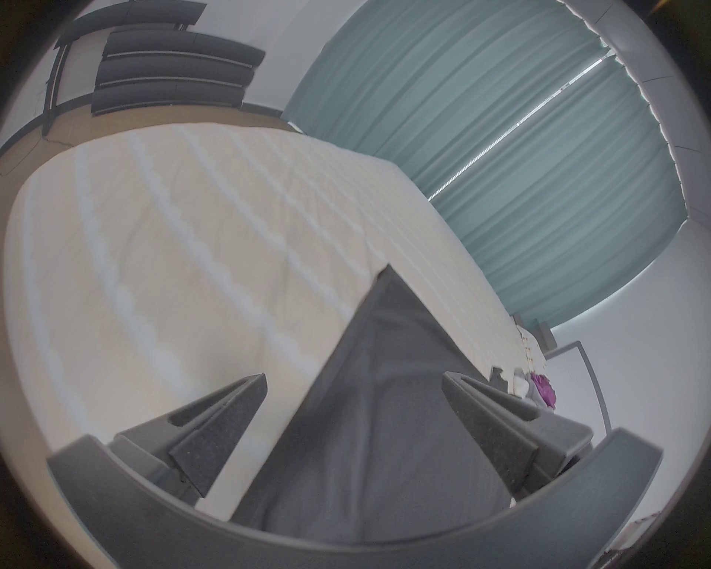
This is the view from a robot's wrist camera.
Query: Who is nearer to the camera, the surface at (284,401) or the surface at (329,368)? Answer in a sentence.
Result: It looks like the surface at (284,401) is nearer.
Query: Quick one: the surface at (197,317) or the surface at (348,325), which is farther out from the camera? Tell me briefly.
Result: Farther: the surface at (348,325)
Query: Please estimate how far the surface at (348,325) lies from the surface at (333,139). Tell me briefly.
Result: Straight line: 1837 millimetres.
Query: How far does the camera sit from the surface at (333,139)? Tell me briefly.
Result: Around 1452 millimetres.
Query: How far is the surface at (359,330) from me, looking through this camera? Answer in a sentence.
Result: That's 203 millimetres.
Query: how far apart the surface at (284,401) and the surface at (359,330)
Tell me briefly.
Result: approx 102 millimetres
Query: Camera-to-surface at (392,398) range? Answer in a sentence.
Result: Its depth is about 184 millimetres.
